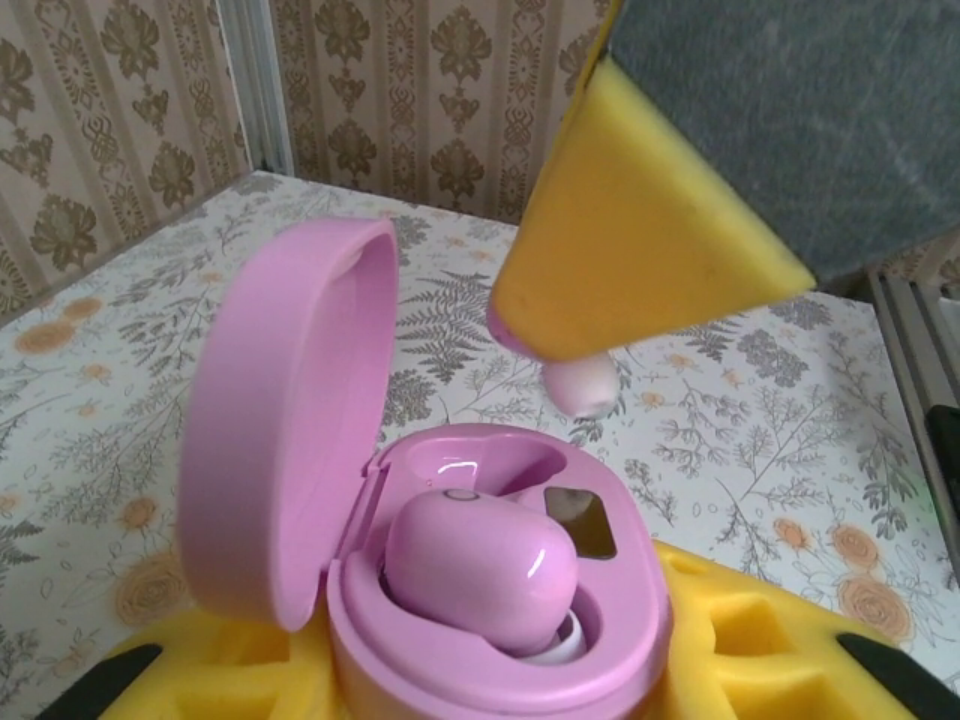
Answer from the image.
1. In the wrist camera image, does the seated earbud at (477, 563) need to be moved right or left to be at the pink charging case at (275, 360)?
Left
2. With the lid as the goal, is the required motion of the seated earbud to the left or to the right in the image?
Left
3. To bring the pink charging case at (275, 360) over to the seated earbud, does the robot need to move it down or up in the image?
Down
